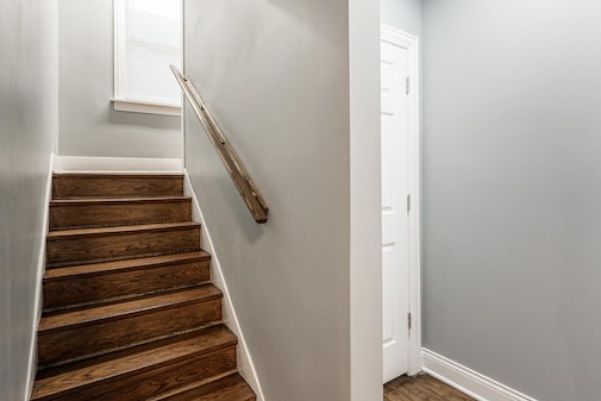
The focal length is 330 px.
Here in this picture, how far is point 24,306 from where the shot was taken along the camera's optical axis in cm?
129

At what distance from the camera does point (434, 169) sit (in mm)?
2132

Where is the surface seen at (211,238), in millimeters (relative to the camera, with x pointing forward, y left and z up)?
(2310, 605, -259)

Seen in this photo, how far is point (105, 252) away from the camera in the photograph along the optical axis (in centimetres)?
216

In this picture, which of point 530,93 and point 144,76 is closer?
point 530,93

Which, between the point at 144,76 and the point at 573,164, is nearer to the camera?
the point at 573,164

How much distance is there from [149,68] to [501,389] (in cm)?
400

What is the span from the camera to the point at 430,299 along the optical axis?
2176 mm

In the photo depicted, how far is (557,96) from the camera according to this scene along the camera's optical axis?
1520mm

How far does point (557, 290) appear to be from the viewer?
1547mm

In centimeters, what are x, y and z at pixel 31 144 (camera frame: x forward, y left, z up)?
(149, 116, 24)

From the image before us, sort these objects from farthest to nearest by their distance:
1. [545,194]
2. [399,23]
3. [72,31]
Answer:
[72,31]
[399,23]
[545,194]

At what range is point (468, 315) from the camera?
76.5 inches

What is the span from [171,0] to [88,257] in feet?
9.43

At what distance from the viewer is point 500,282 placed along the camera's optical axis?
1781 millimetres

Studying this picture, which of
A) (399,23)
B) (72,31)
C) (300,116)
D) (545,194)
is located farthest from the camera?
(72,31)

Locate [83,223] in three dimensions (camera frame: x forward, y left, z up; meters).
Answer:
(2.30, 1.44, -0.15)

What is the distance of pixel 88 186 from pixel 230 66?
142 cm

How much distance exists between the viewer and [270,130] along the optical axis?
5.09ft

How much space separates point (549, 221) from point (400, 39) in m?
1.39

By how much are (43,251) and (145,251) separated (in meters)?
0.53

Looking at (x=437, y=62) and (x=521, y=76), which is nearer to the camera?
(x=521, y=76)

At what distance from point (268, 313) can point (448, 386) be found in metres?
1.30
